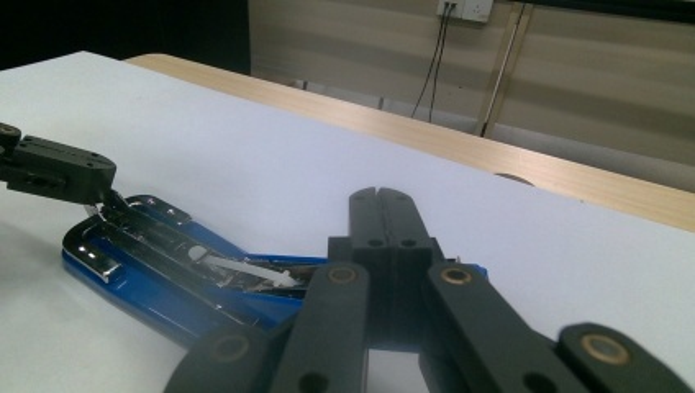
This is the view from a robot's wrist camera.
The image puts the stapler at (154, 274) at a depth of 0.167 m.
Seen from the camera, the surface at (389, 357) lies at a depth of 0.160 m.
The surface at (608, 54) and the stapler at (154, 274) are 1.401 m apart.
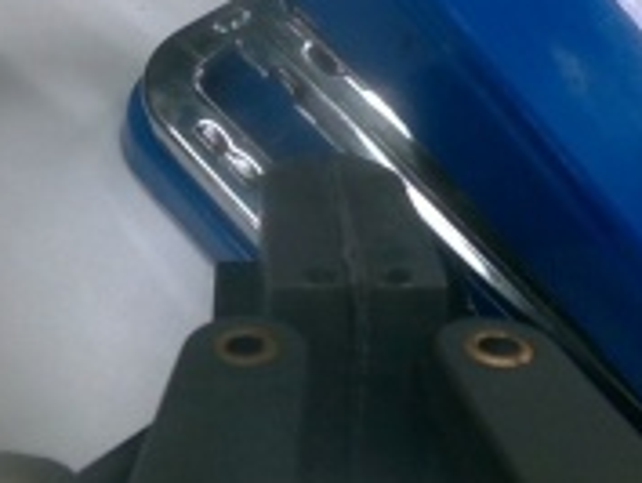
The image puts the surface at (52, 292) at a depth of 0.121 m.
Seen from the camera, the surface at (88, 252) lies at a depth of 0.125 m.
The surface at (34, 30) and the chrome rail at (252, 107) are 0.059 m apart.
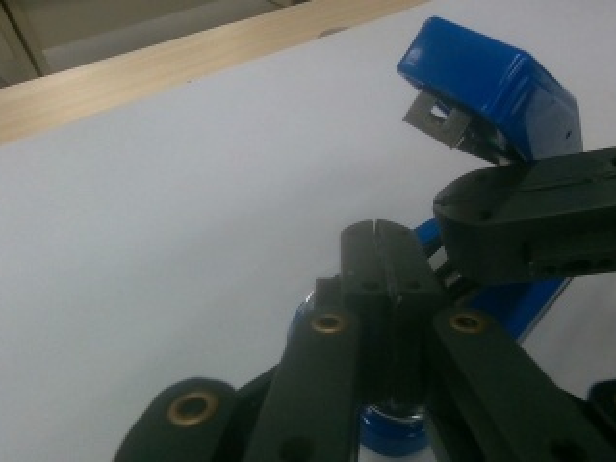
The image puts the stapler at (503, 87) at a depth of 0.084 m.
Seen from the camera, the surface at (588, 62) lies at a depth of 0.282 m.
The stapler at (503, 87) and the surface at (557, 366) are 0.102 m apart.
